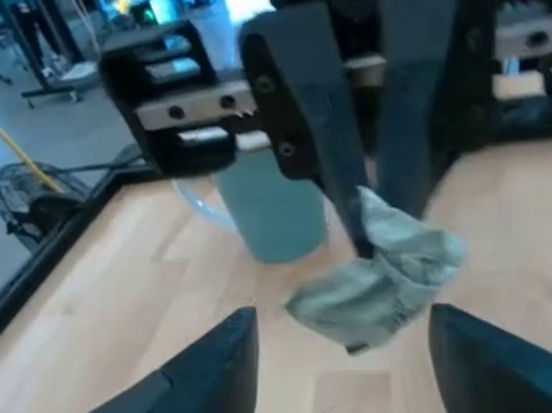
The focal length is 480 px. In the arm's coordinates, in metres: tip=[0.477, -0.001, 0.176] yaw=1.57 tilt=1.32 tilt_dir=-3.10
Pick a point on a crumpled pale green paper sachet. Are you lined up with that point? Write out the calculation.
Crumpled pale green paper sachet: at (389, 274)
Spot straight below the gripper: (341, 320)
Gap right in the picture ≈ 0.012 m
Gap up in the picture ≈ -0.001 m
Picture right, in the arm's axes = (cos(yaw), sin(yaw)) = (cos(1.57), sin(1.57)) = (0.001, 1.000)
Picture up, in the arm's axes = (-sin(yaw), cos(yaw)) = (-1.000, 0.001)
Move = gap right * picture right + gap up * picture up = 0.012 * (0.001, 1.000) + (-0.001) * (-1.000, 0.001) = (0.001, 0.012) m
Target = tip + move = (0.477, -0.001) + (0.001, 0.012) = (0.478, 0.011) m
Distance to move = sqrt(0.001^2 + 0.012^2) = 0.012 m
Lined up (within 0.02 m)? 0.012 < 0.02, so yes
